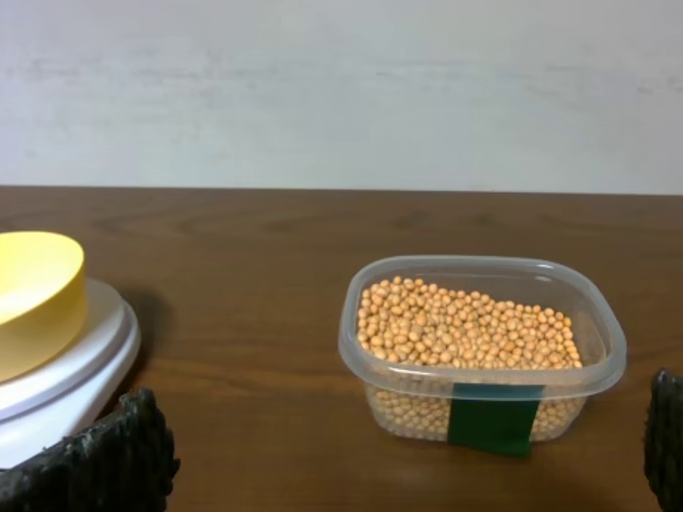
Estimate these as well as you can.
<question>Still short of the small pale yellow bowl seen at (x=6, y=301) after the jaws advance 0.09 m straight ahead?</question>
<answer>yes</answer>
<question>My fingers vs the small pale yellow bowl: how far apart, left to right in m?</question>
<answer>left by 0.270 m</answer>
